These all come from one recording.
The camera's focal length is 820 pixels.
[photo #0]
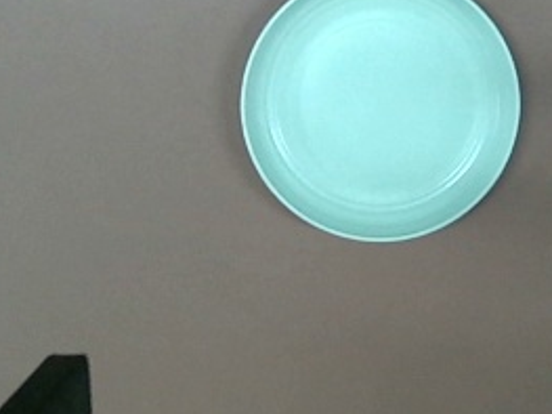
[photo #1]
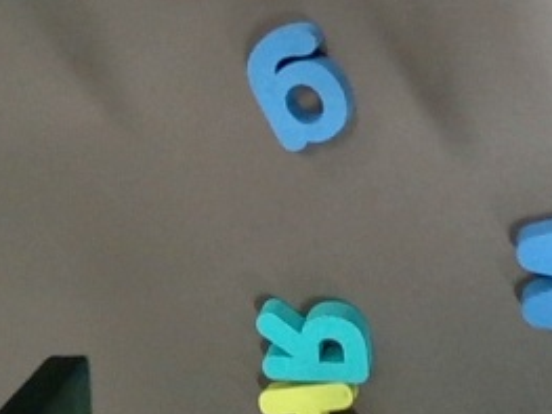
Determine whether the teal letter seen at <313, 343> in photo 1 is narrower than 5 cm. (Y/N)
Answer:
Y
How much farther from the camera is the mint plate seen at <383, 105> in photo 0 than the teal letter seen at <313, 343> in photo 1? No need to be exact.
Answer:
35 cm
